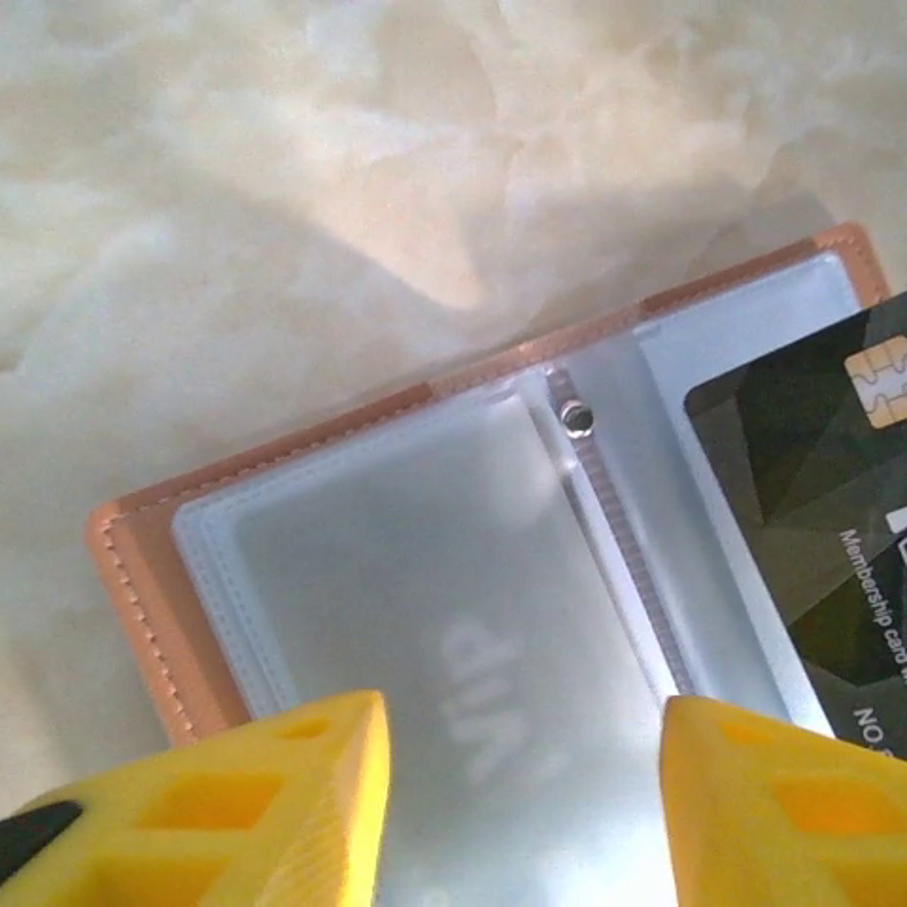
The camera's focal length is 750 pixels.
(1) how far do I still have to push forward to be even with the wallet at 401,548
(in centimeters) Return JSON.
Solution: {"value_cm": 3.2}
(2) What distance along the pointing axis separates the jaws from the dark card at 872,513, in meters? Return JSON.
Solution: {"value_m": 0.022}
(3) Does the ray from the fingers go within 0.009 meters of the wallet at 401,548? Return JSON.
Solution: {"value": false}
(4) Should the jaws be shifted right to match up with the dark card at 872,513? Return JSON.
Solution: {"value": true}
